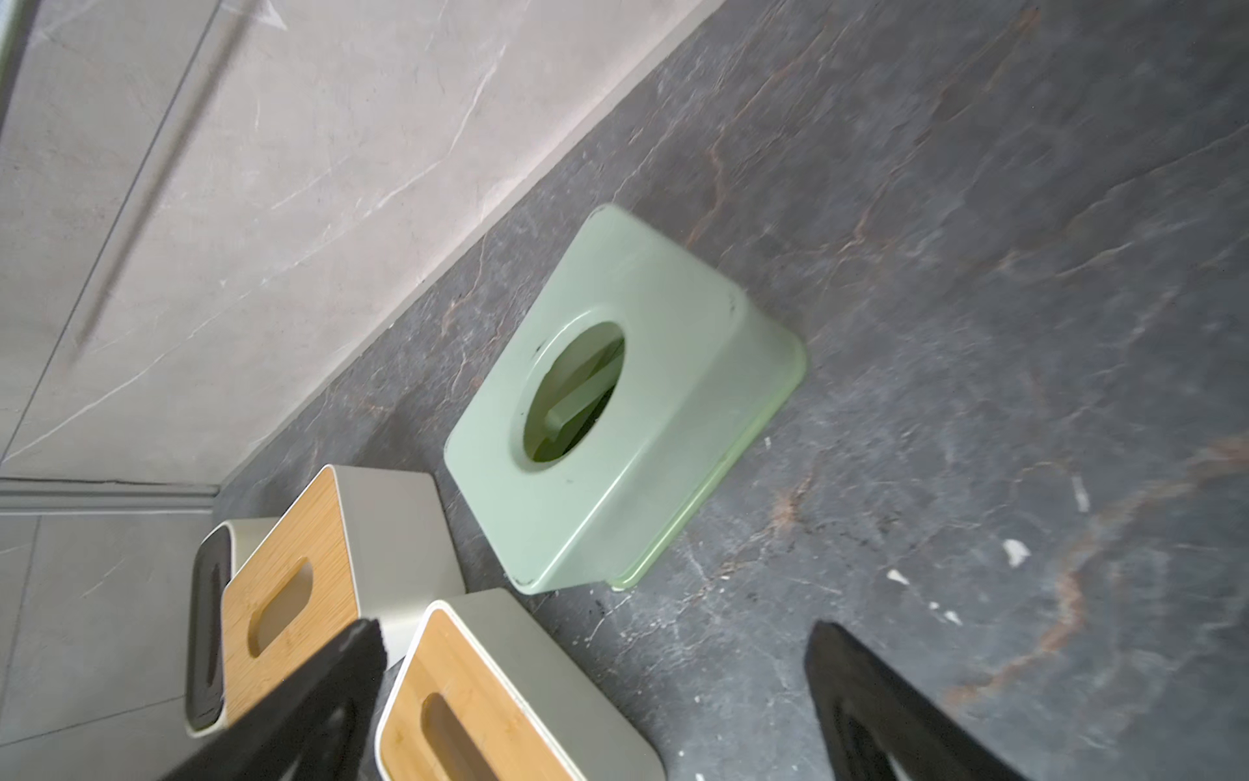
<question>What would you say the width of the sage green box is in centimetres?</question>
<answer>14.8 cm.</answer>
<question>Can you tell how far the sage green box is from the camera in centimetres?</question>
<answer>20.3 cm.</answer>
